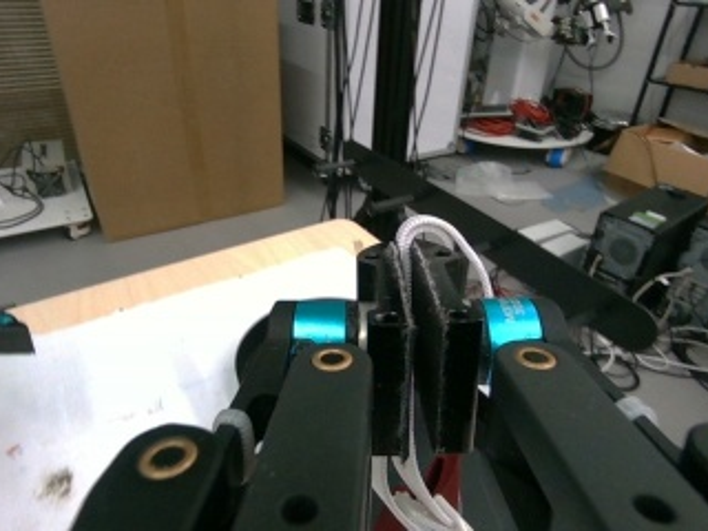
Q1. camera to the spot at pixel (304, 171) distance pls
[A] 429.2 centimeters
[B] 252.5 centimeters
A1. B

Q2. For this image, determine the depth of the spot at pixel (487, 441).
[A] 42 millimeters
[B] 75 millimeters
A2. B

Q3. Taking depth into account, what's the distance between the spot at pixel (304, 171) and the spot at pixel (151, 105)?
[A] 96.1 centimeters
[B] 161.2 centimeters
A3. A

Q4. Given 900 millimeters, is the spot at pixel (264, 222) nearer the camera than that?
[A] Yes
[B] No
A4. B

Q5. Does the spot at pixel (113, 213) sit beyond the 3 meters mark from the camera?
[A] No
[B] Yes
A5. A

